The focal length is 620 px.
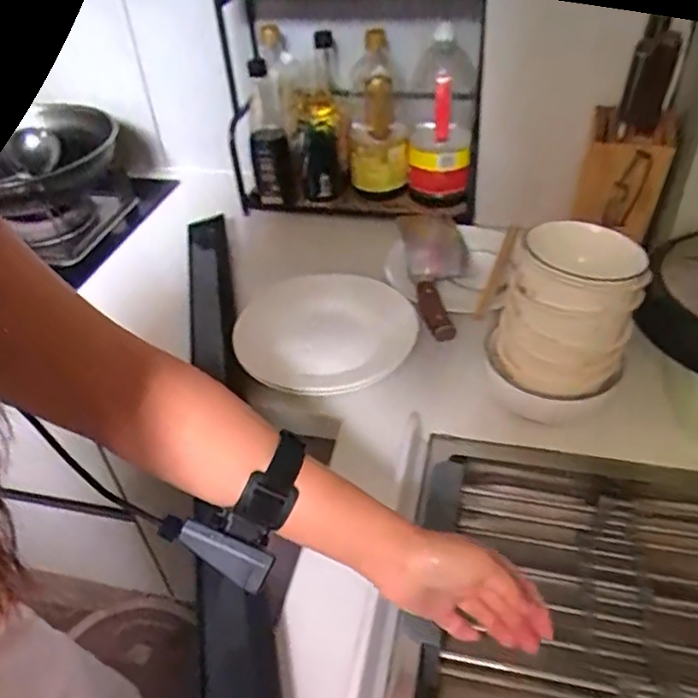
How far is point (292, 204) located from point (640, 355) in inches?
26.22

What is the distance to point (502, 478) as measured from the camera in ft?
2.196

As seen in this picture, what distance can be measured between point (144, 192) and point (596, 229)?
84.6 centimetres

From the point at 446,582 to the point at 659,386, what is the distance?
32.6 centimetres

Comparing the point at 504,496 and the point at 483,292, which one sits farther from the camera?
the point at 483,292

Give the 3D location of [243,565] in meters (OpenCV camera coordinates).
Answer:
(-0.072, 0.148, 0.425)

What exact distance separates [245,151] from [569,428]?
686mm

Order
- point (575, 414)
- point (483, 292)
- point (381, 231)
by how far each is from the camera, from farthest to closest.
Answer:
point (381, 231)
point (483, 292)
point (575, 414)

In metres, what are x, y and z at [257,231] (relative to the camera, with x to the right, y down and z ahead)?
(-0.157, -0.202, 1.067)

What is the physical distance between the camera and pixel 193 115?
1083 millimetres

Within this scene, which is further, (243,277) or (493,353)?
(243,277)

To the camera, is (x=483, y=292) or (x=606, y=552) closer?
(x=606, y=552)

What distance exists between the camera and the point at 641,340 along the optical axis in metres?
0.587

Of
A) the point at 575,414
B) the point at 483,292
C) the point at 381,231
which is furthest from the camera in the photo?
the point at 381,231

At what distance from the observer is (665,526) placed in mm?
635

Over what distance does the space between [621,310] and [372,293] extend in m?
0.362

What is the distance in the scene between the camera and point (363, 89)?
973 mm

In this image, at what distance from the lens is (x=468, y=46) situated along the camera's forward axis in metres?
0.985

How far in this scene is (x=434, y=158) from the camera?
95.5cm

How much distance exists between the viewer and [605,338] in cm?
57.7

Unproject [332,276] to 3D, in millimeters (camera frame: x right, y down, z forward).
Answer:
(-25, -107, 919)

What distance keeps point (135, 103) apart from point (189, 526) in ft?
3.232

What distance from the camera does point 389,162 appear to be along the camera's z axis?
39.53 inches
